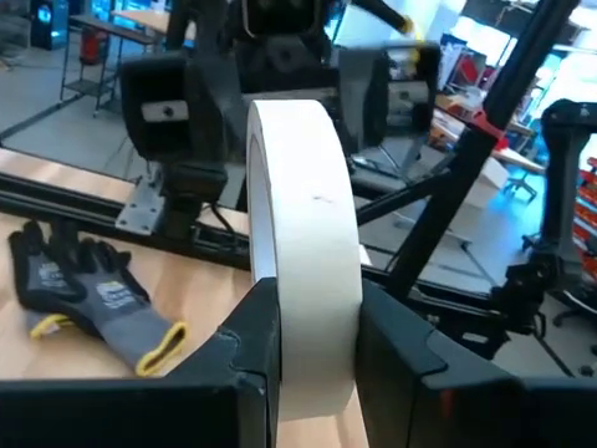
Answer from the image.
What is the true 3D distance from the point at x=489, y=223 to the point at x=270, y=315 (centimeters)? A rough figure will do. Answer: 453 centimeters
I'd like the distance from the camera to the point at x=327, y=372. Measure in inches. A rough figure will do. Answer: 4 inches
